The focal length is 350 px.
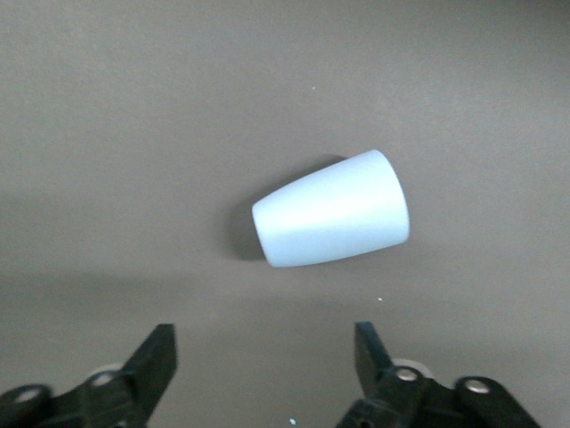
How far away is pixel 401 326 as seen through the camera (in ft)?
1.152

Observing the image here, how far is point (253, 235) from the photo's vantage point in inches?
12.05

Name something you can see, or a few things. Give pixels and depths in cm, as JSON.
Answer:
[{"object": "cup", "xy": [332, 210], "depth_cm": 24.1}]

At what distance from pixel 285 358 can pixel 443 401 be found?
252 millimetres

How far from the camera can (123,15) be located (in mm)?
255

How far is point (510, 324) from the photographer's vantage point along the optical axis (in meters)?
0.374

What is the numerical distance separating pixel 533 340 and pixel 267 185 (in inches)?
13.65

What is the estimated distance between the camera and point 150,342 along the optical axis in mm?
133

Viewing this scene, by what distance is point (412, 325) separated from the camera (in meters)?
0.353

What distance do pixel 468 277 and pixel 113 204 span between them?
34.4 centimetres

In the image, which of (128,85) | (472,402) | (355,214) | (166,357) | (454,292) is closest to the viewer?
(472,402)

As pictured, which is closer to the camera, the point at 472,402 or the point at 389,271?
the point at 472,402

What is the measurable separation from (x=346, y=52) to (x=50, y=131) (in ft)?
0.801

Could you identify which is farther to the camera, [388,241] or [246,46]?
[246,46]

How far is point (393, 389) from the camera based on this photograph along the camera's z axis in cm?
10.2

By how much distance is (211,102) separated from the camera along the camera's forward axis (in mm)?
278

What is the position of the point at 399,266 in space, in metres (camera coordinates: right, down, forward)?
(0.109, 0.047, 0.337)

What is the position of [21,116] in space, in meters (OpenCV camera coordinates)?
(-0.200, -0.076, 0.257)
